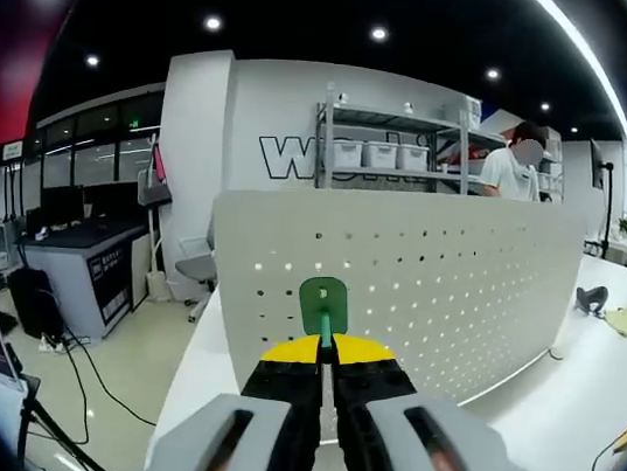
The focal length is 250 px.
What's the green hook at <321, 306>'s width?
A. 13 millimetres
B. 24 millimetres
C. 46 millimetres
B
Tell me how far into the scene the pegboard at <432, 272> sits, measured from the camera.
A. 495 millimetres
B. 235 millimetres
B
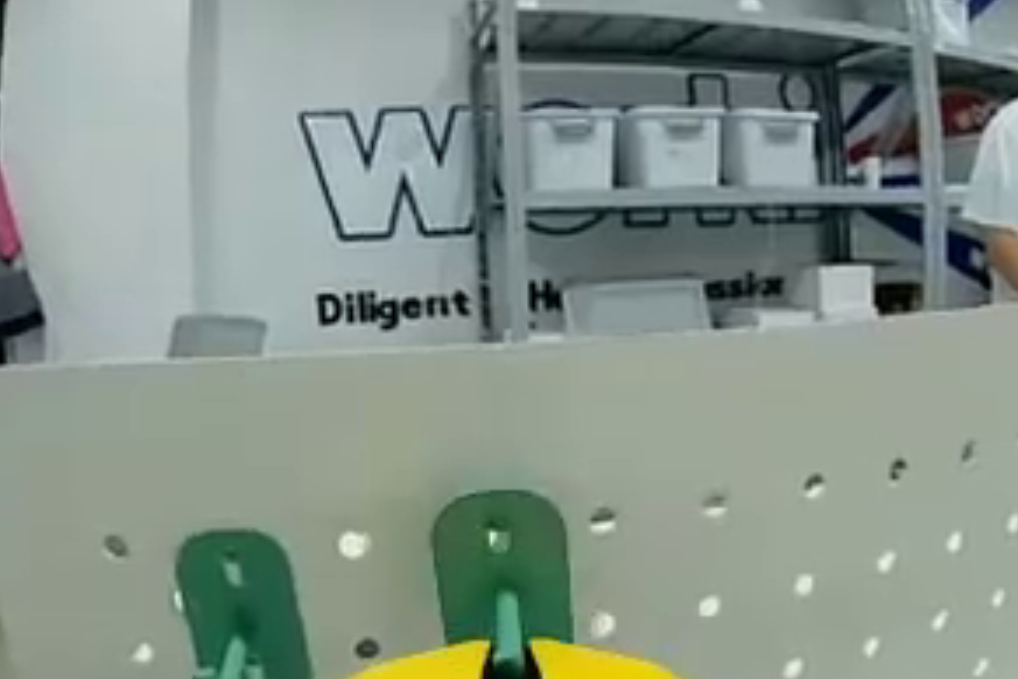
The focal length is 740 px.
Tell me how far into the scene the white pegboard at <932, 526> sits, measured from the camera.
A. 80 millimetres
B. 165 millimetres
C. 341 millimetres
B
